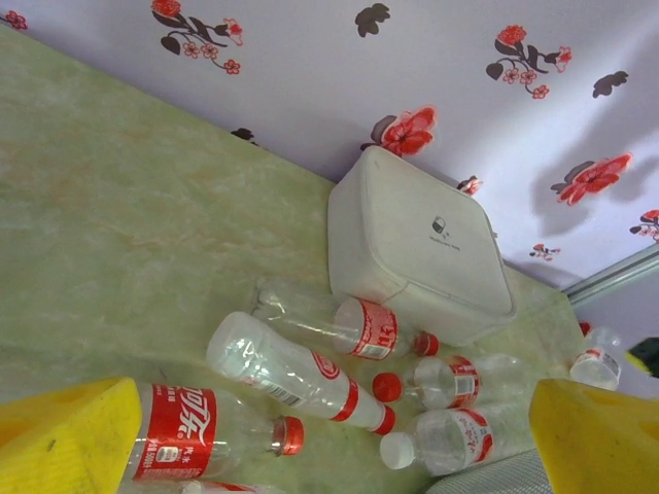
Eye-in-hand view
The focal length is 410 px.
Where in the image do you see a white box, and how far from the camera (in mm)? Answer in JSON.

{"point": [412, 242], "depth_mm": 498}

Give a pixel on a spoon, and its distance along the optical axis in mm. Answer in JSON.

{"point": null, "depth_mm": null}

